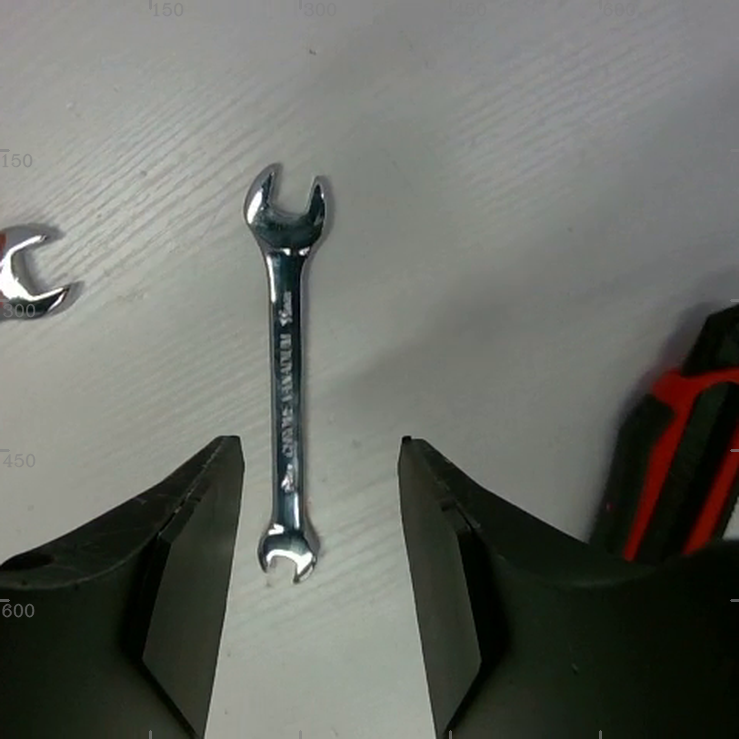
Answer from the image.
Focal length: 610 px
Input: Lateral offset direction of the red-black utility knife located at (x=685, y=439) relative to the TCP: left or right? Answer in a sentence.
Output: Relative to the end effector, the red-black utility knife located at (x=685, y=439) falls on the right.
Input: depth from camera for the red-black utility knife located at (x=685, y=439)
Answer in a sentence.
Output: From the lens, the red-black utility knife located at (x=685, y=439) is about 6.5 inches away.
